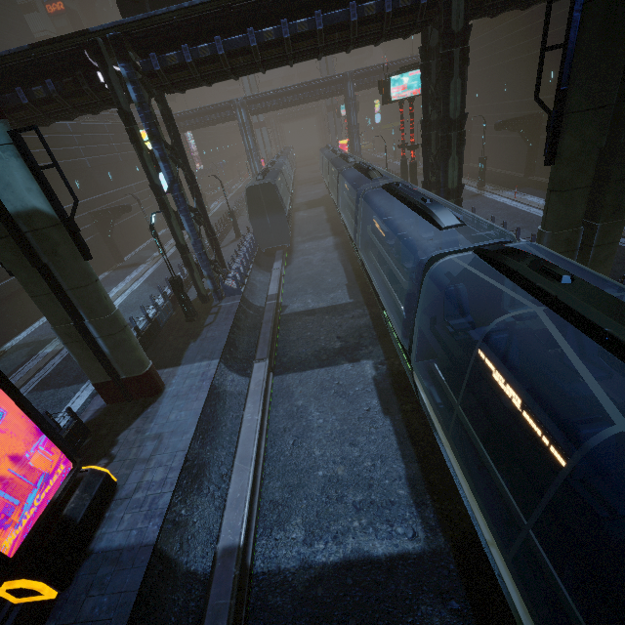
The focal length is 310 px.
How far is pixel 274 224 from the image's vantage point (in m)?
23.5

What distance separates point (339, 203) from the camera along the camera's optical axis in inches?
875

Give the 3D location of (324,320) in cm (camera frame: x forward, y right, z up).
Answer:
(1619, 63, -43)

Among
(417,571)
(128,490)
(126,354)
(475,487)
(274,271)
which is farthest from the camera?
(274,271)

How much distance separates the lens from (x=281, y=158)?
43.3m

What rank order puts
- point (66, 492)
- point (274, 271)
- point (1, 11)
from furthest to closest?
point (1, 11)
point (274, 271)
point (66, 492)

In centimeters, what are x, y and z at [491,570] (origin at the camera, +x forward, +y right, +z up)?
(658, 377, -544)

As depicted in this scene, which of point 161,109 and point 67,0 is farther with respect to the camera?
point 67,0

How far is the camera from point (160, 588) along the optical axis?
6914mm

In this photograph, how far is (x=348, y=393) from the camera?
38.1 ft

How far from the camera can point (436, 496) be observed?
316 inches

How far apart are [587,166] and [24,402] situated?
1469 centimetres

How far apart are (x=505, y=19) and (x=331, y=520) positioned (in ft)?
136

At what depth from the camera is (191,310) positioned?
1641cm

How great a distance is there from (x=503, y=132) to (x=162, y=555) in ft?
131

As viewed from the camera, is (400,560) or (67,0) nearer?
(400,560)

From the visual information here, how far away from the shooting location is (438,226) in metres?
7.50

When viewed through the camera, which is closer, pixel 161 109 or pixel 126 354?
pixel 126 354

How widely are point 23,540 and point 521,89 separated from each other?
40.3 m

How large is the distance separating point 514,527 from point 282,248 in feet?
74.6

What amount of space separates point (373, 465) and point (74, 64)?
1850 centimetres

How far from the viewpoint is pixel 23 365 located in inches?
634

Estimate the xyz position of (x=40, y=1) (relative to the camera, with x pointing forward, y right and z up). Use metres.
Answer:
(53.19, -46.29, 52.94)
